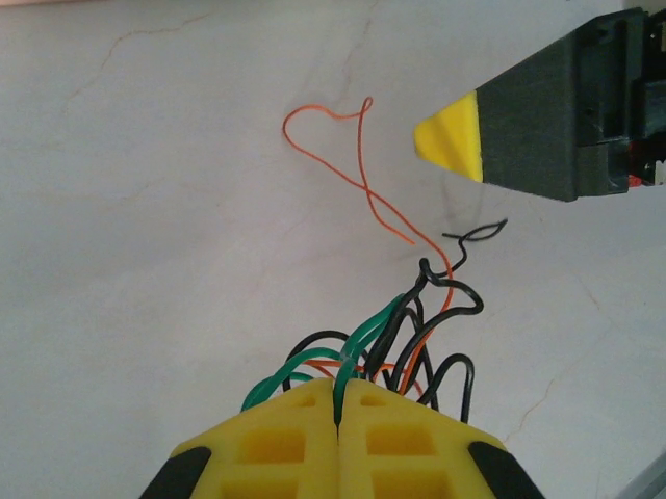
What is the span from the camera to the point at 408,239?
0.286 meters

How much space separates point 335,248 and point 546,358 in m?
0.174

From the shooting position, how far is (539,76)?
144mm

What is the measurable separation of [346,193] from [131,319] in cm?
15.3

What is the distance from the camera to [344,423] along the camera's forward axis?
2.78 inches

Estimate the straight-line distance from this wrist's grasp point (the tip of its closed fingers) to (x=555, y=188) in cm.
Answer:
11.7

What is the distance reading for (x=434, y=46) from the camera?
1.146 ft

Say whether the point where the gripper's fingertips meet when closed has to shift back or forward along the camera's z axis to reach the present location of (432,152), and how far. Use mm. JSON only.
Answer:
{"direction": "forward", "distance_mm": 83}

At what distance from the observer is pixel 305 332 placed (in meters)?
0.245

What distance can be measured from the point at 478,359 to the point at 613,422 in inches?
4.71

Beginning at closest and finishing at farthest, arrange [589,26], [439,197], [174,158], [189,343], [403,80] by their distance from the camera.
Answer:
[589,26], [189,343], [174,158], [439,197], [403,80]

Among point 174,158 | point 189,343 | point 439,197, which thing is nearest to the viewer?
point 189,343

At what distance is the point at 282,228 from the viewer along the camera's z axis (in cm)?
26.0

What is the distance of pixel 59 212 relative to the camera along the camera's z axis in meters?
0.223

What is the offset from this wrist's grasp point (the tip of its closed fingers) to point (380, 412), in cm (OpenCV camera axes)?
(0.7, -0.5, -1.9)

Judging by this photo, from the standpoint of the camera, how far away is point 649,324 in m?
0.333

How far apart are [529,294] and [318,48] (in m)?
0.245

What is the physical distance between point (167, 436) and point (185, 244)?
103 mm

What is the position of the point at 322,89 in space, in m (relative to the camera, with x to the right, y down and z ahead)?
(-0.008, -0.117, 0.300)

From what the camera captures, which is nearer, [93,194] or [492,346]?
[93,194]

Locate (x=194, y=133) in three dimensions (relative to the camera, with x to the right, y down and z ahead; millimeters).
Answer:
(-89, -74, 260)

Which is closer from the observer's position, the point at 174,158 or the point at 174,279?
the point at 174,279

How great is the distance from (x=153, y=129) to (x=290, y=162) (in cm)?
8.8

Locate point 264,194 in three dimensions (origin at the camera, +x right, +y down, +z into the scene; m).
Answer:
(-0.044, -0.035, 0.263)

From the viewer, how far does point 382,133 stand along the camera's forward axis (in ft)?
1.002

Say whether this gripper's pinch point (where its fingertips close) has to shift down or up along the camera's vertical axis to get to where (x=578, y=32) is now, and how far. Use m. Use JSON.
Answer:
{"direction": "up", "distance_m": 0.109}

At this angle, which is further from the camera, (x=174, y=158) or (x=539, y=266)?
(x=539, y=266)
